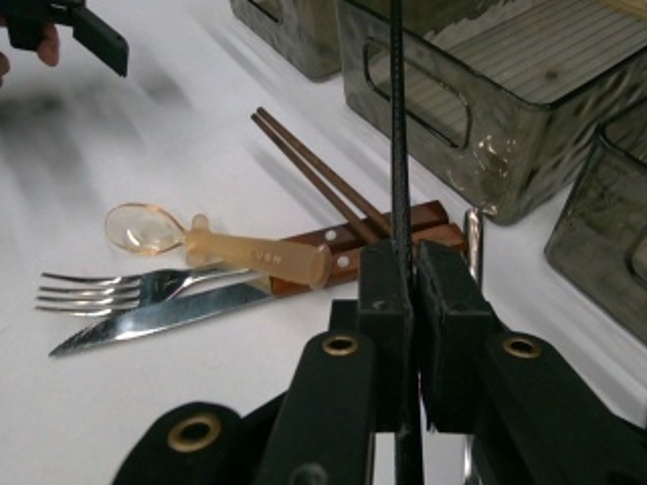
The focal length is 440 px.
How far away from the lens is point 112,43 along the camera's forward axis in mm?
287

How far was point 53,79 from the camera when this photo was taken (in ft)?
1.241

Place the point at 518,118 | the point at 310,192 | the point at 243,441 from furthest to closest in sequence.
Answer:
the point at 310,192
the point at 518,118
the point at 243,441

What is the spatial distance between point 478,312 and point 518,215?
168mm

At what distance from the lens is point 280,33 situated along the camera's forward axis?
1.082 ft

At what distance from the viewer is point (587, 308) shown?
0.191 m

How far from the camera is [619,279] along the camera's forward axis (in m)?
0.168

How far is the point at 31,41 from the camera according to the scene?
0.290 metres

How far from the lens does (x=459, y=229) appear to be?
0.215 m

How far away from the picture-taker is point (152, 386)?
7.91 inches

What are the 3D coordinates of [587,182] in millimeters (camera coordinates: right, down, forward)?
(102, -23, 161)

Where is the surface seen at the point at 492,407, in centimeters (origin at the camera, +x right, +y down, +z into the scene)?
(2.7, 2.6, 6.7)

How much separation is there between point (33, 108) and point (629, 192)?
0.400m

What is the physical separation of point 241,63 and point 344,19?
0.136 m

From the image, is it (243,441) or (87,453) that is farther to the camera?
(87,453)

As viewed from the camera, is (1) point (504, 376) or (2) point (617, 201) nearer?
(1) point (504, 376)

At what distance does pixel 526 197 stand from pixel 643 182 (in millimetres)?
71

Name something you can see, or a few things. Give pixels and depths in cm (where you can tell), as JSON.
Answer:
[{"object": "amber plastic spoon", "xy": [227, 245], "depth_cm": 21.9}, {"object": "wooden-handled knife", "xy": [166, 322], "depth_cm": 21.6}, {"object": "steel fork", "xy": [116, 285], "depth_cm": 23.7}, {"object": "thin black rod", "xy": [399, 122]}]
